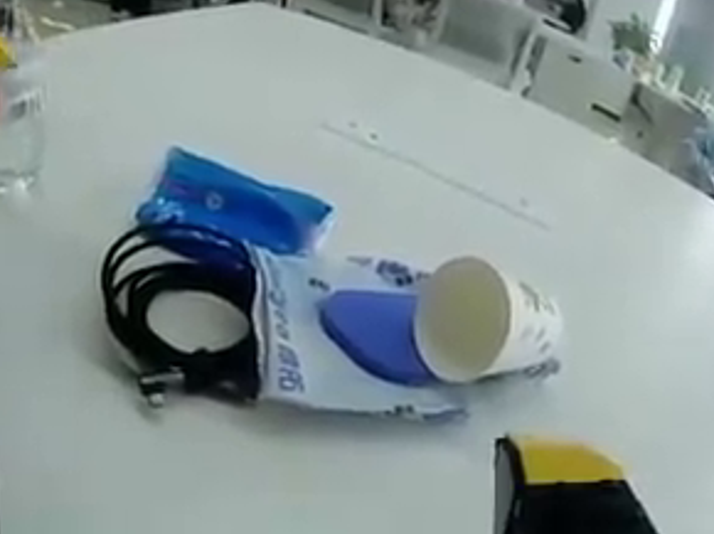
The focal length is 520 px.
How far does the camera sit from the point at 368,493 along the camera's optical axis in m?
0.25

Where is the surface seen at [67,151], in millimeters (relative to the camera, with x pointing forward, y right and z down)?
(409, -259, -104)

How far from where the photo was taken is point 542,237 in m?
0.54

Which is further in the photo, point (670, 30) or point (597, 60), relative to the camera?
point (670, 30)

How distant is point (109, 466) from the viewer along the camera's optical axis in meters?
0.21

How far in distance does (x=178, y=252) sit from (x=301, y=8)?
8.192 ft

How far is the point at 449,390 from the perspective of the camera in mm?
310

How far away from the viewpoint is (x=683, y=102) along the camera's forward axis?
9.090 ft

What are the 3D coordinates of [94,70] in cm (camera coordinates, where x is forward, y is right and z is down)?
(57.0, -32.9, -25.4)

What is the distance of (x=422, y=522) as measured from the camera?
244mm

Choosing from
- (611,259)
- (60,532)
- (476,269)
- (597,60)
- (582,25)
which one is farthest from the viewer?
(582,25)

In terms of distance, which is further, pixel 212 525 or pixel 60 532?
pixel 212 525

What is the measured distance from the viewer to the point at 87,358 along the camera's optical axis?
0.838 ft

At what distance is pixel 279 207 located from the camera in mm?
375

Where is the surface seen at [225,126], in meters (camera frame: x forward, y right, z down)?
(0.534, -0.140, -0.152)

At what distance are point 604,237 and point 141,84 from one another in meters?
0.60

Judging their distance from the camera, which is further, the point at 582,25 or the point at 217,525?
the point at 582,25

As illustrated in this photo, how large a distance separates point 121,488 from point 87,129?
0.38 m

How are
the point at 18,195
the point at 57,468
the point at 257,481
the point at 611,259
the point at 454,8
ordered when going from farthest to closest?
1. the point at 454,8
2. the point at 611,259
3. the point at 18,195
4. the point at 257,481
5. the point at 57,468

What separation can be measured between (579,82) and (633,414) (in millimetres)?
2941

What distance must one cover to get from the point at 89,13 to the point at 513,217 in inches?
153.02

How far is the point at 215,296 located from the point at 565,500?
272 millimetres

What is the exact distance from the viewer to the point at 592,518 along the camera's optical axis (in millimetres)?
89
